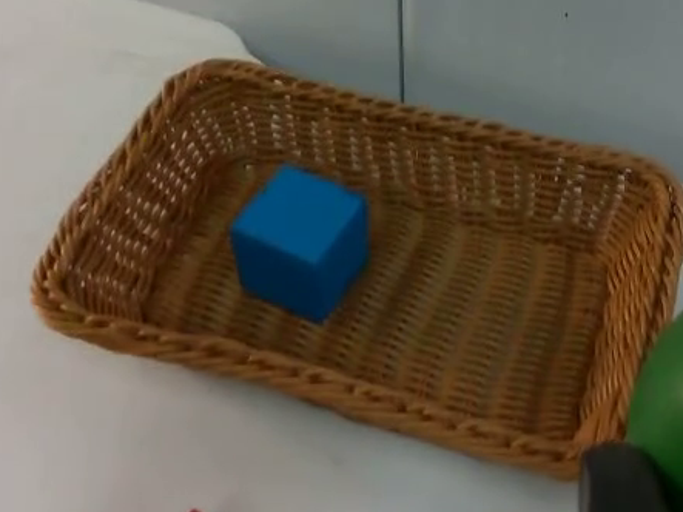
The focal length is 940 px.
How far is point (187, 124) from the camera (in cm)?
54.1
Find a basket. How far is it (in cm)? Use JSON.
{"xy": [500, 320], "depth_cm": 50.0}
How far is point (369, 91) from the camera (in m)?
0.664
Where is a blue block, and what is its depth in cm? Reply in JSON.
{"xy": [298, 235], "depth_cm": 46.1}
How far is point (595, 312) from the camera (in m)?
0.503
